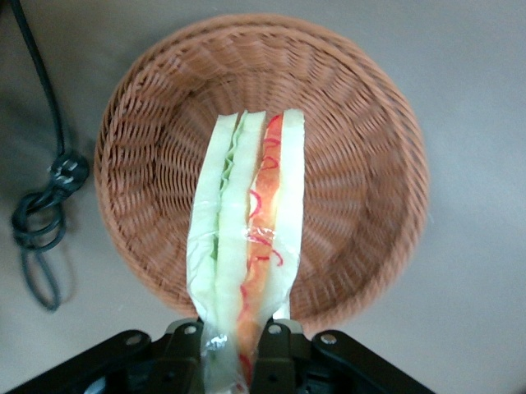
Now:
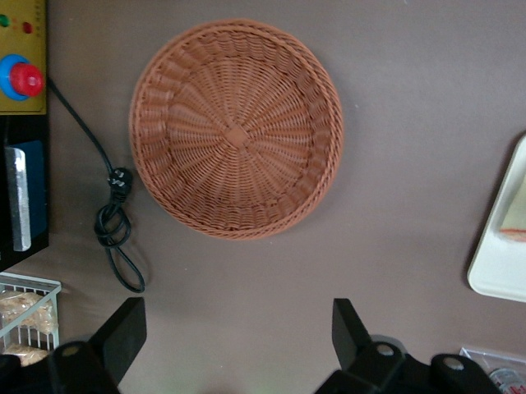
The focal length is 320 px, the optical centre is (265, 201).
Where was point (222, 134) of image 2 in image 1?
hidden
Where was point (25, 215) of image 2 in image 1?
out of view
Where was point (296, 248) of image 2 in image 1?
hidden
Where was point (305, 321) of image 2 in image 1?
out of view
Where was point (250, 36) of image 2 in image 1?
[339, 69]
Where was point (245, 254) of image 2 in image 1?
hidden
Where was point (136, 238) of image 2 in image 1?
[69, 246]
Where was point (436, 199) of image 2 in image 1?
[464, 360]
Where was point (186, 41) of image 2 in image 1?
[240, 31]
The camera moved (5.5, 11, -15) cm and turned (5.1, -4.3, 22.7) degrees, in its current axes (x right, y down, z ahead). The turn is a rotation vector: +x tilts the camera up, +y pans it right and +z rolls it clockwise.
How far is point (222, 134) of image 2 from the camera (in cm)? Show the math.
Same point in image 1: hidden, so can't triangulate
Depth by eye ≈ 47.3 cm
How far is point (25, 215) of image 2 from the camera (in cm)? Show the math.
Same point in image 1: out of view, so can't triangulate
Depth by eye ≈ 44.5 cm
